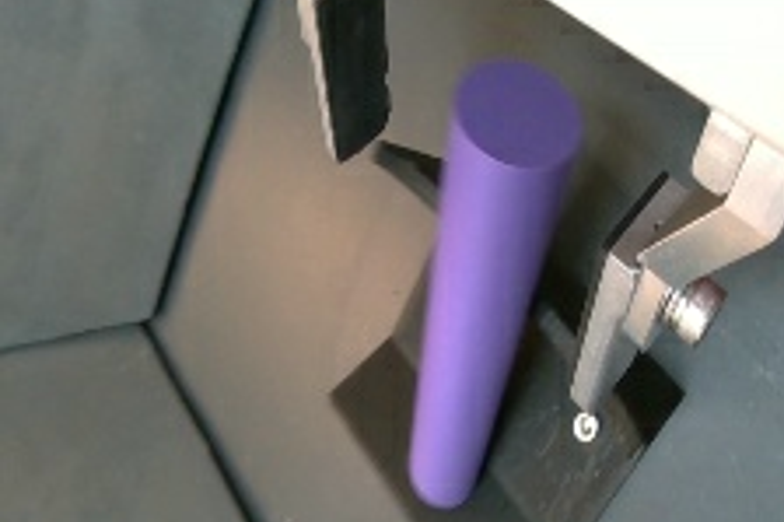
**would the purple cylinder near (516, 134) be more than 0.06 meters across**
nope

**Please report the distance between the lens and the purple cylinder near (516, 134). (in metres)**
0.13 meters

